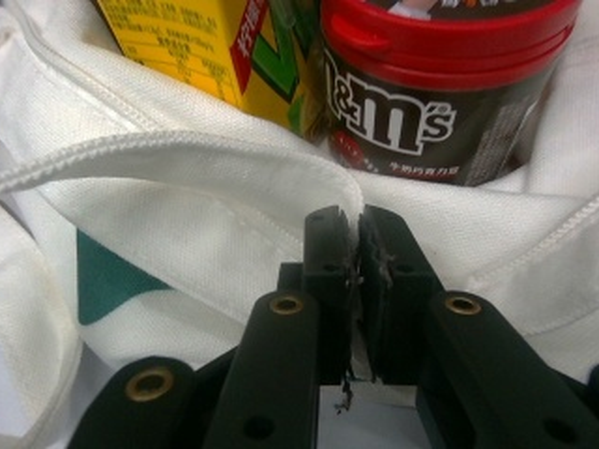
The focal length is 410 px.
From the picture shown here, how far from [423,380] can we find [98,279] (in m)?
0.083

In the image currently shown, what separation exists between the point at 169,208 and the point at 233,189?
15mm

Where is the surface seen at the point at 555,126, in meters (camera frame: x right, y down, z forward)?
(0.077, -0.030, 0.120)

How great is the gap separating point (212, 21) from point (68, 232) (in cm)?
7.8

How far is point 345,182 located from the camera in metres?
0.090

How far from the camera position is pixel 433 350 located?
0.068m

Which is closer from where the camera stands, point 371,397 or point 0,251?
point 371,397

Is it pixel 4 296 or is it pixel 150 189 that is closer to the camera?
pixel 150 189

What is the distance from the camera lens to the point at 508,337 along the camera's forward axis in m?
0.060

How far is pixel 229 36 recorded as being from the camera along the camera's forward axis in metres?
0.096

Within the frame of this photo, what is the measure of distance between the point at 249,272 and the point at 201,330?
1.9 cm

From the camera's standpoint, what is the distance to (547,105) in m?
0.123

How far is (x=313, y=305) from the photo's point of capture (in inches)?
2.69

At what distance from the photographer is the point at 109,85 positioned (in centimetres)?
9.2

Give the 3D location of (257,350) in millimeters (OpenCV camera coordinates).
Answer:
(-6, 18, 59)

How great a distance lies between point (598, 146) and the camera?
11.2 centimetres

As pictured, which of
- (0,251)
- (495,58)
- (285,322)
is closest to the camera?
(285,322)

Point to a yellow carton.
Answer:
(197,45)
